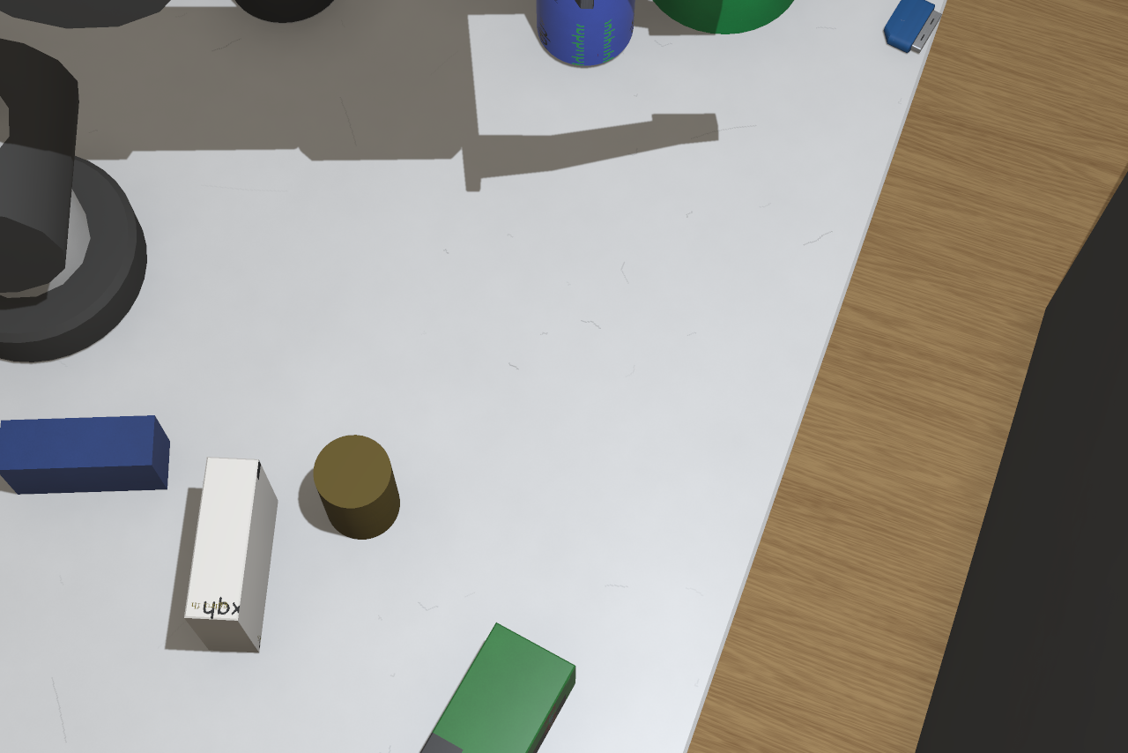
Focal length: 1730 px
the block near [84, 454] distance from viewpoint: 930 mm
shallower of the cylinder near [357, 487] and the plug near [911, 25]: The cylinder
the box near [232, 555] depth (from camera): 878 mm
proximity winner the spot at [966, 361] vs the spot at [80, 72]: The spot at [80, 72]
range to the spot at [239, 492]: 892 mm
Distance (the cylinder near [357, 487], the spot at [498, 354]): 133 mm
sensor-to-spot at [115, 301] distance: 982 mm
